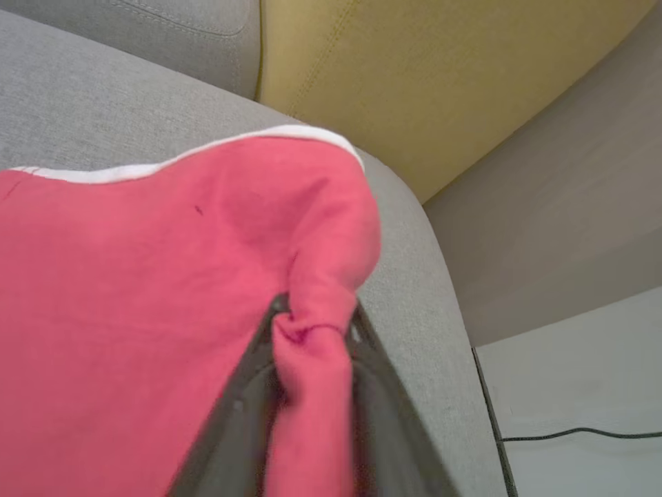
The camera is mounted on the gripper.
What's the range from the camera to point column 127, row 50, in m?
~0.34 meters

what depth is point column 167, row 63 at
Report lengths in m.
~0.36 meters

From the camera, how far is point column 456, row 217, in m?
~0.55 meters

Relative to the camera, is point column 438, row 201 farther off than point column 563, row 60?
yes

What's the distance to point column 107, row 148 from the camera position, in m?
~0.19 meters

Please estimate how far point column 606, row 237 lies from point column 456, row 217. Report lengths in m.
~0.20 meters

Kindly provide the distance between point column 107, row 148 and point column 127, row 50. Report lengths in m.
~0.22 meters

What's the distance to point column 606, row 237 from the camera position, in m?
~0.39 meters

